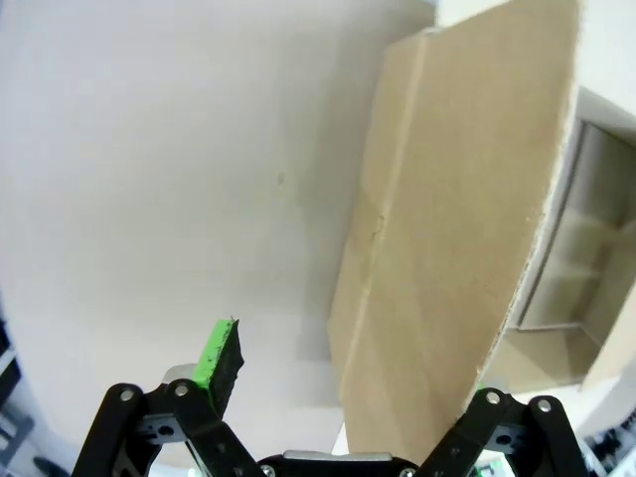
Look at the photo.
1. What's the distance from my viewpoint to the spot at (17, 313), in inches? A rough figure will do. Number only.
12
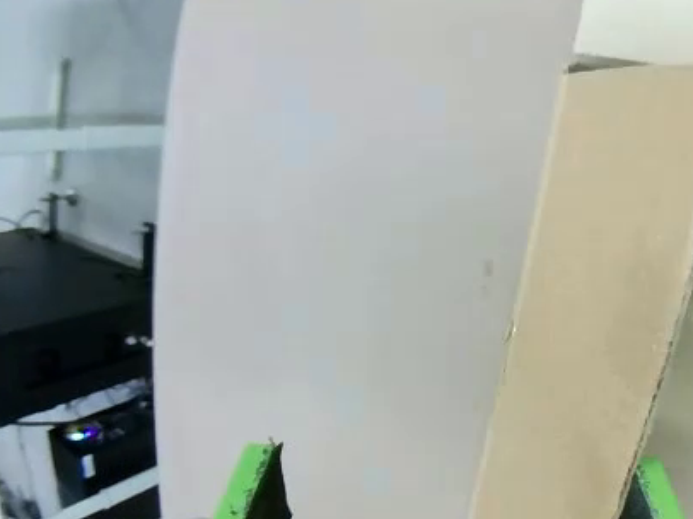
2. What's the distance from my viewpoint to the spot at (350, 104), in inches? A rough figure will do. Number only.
16
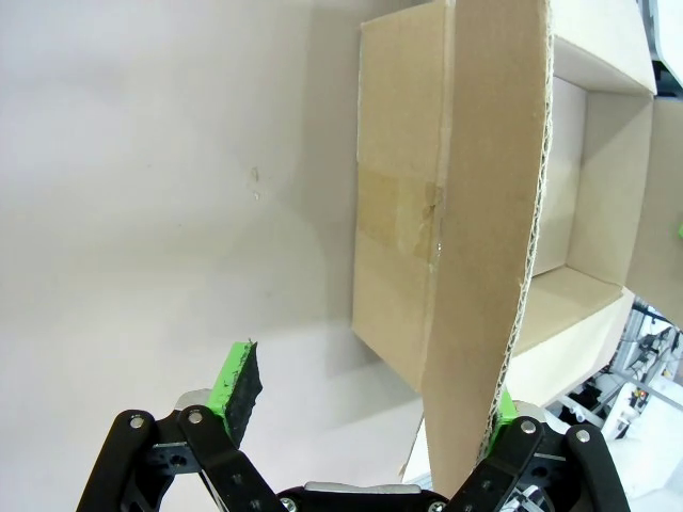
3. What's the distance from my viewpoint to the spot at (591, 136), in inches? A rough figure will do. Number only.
16
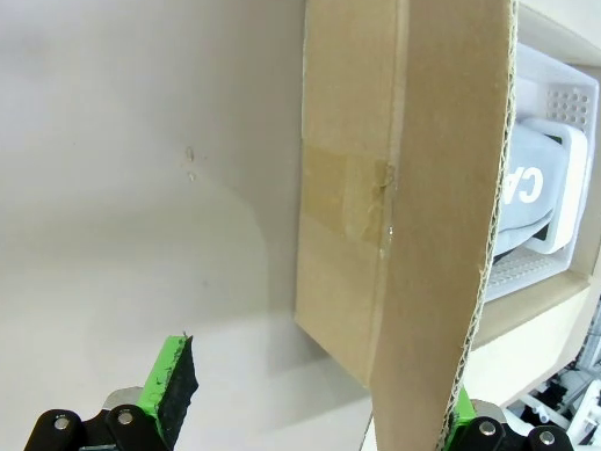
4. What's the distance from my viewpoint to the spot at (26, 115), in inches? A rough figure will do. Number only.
8
